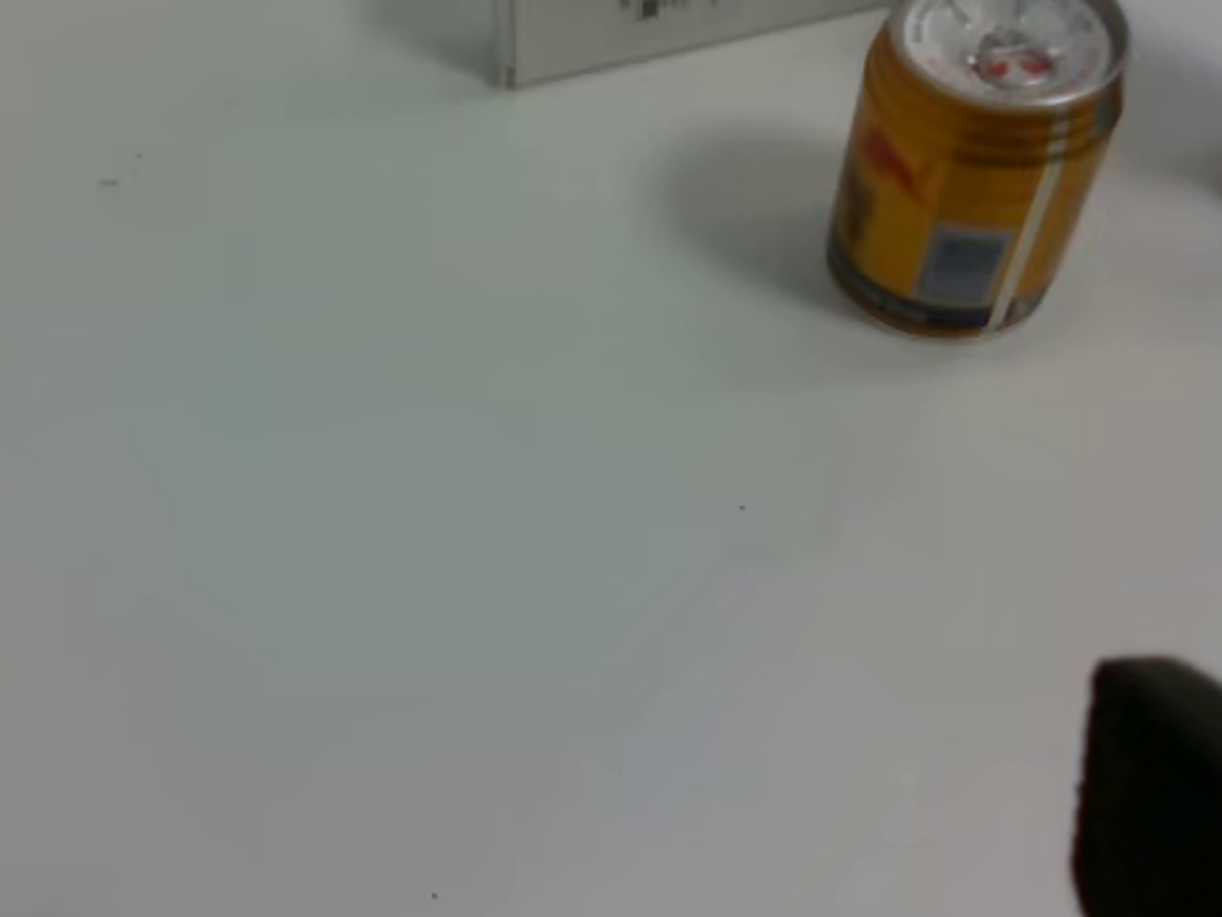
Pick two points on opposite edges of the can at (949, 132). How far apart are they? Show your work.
Real span ≈ 6.0 cm
Edge pixels: (860, 97), (1088, 188)
Span in pixels = √((1088 - 860)² + (188 - 97)²) = 245 px
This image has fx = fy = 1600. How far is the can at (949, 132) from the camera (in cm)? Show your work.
Distance from the camera = focal length · real span / span in pixels = 1600 · 6.0 / 245 = 39.2 cm
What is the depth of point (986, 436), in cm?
41.8
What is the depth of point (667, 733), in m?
0.371
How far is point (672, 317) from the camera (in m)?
0.449
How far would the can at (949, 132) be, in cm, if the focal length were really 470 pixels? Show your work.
Distance from the camera = focal length · real span / span in pixels = 470 · 6.0 / 245 = 11.5 cm
